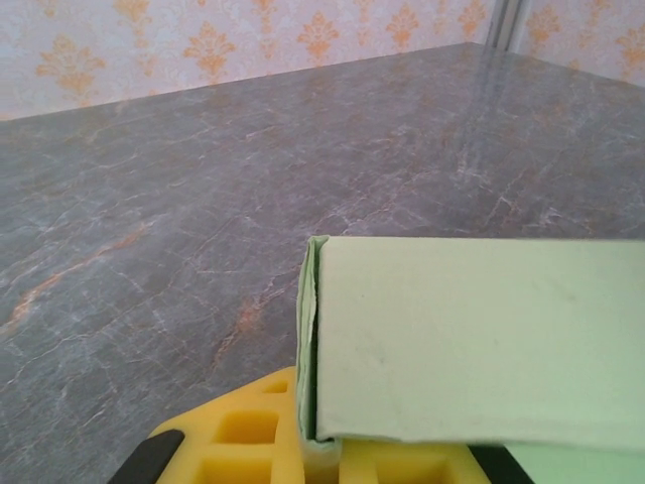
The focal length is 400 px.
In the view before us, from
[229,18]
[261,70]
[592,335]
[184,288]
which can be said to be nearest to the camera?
[592,335]

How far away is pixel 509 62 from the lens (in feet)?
1.83

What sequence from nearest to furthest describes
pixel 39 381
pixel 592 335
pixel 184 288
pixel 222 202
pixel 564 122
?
pixel 592 335 → pixel 39 381 → pixel 184 288 → pixel 222 202 → pixel 564 122

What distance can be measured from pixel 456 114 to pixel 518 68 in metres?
0.22

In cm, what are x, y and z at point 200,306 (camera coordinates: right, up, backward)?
(-5.9, -3.2, -19.8)

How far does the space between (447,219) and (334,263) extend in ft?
0.67

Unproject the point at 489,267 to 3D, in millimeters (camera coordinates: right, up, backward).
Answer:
(31, -4, -71)

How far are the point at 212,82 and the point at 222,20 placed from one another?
67 mm

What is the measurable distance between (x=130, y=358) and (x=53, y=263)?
0.09 metres

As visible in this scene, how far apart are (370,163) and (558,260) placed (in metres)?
0.25

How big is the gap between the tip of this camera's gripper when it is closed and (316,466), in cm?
3.4

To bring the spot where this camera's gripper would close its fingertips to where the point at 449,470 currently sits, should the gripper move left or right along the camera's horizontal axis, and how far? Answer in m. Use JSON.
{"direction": "right", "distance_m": 0.017}

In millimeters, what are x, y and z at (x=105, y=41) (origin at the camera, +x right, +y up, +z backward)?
(-212, 200, -391)

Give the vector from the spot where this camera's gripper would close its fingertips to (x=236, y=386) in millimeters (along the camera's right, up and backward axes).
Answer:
(-35, -25, -70)

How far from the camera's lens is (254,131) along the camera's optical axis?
361 mm

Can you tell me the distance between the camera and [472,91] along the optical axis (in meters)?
0.46

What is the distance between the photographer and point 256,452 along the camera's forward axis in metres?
0.06

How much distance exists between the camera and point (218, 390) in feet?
0.53

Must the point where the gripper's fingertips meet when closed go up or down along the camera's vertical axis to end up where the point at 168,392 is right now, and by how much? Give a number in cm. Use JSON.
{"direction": "down", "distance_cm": 2.7}

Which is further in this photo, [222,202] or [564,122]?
[564,122]

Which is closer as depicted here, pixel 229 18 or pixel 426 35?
pixel 229 18

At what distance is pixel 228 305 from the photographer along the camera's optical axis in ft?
0.65

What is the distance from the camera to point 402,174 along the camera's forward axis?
302 millimetres

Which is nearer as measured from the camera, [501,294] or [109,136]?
[501,294]

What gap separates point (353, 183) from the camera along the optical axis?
0.29 metres

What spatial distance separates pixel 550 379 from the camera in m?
0.06

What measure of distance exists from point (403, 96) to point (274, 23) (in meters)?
0.18
